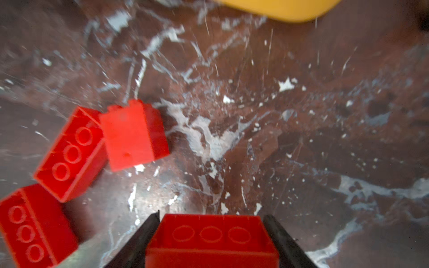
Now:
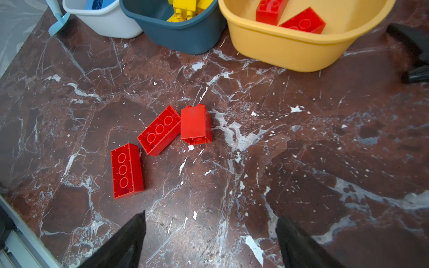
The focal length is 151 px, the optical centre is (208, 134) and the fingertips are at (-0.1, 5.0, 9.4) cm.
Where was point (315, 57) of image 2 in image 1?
out of view
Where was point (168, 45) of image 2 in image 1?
out of view
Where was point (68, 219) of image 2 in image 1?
out of view
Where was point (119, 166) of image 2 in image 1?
[18, 229]
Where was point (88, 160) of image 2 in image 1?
out of view
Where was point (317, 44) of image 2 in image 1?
out of view
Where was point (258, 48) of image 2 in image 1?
out of view
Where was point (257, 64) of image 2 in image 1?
[222, 11]
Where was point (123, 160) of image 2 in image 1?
[21, 217]
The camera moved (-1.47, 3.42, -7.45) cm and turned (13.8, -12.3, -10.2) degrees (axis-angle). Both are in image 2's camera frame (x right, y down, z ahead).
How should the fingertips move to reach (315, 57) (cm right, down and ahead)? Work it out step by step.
In image 1: out of view, so can't triangulate
Estimated depth ≈ 15.8 cm
Right of the camera ≈ 11.2 cm
Down from the camera ≈ -7.6 cm
From the fingertips = (right, down, depth) − fingertips = (11.2, -7.6, 15.8) − (-0.1, 5.0, 9.4) = (11.3, -12.6, 6.4) cm
Between the fingers? no
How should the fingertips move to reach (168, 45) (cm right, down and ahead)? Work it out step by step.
In image 1: out of view, so can't triangulate
Estimated depth ≈ 24.6 cm
Right of the camera ≈ -6.6 cm
Down from the camera ≈ -13.6 cm
From the fingertips = (right, down, depth) − fingertips = (-6.6, -13.6, 24.6) − (-0.1, 5.0, 9.4) = (-6.5, -18.6, 15.2) cm
Between the fingers? no
